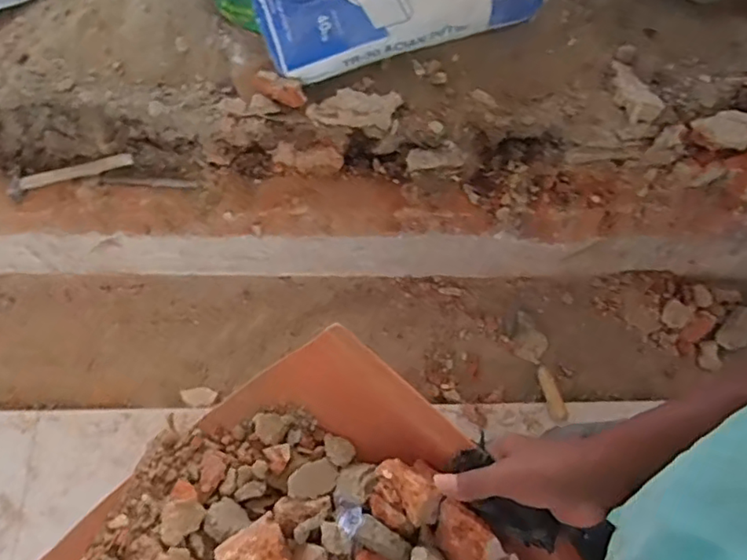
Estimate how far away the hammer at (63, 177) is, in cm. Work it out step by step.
Edge pixels: (8, 190), (133, 157)
Real size across the view ≈ 28.5 cm
Size in the image = √((133 - 8)² + (190 - 157)²) = 129 px
Focal length ≈ 590 px
Depth = focal length × real size / size in the image = 590 × 28.5 / 129 = 130.3 cm
